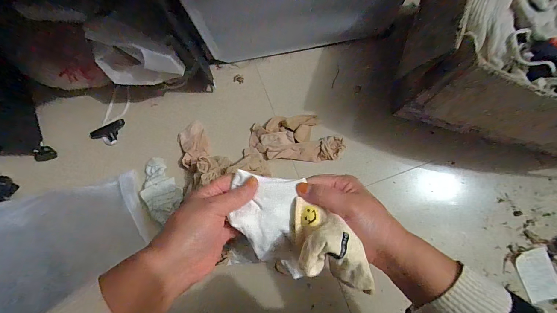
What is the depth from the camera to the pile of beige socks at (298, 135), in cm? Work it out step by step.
Edge pixels: (248, 141), (344, 141)
Real span across the view ≈ 18.6 cm
Span in the image = 344 - 248 = 96 px
Focal length ≈ 270 px
Depth = focal length · real span / span in the image = 270 · 18.6 / 96 = 52.3 cm
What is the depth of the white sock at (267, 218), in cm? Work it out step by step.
Edge pixels: (293, 179), (293, 278)
Real span across the view ≈ 11.0 cm
Span in the image = 278 - 179 = 99 px
Depth = focal length · real span / span in the image = 270 · 11.0 / 99 = 30.0 cm
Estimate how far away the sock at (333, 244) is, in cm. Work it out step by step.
Edge pixels: (296, 198), (371, 293)
Real span across the view ≈ 11.9 cm
Span in the image = √((371 - 296)² + (293 - 198)²) = 121 px
Depth = focal length · real span / span in the image = 270 · 11.9 / 121 = 26.6 cm
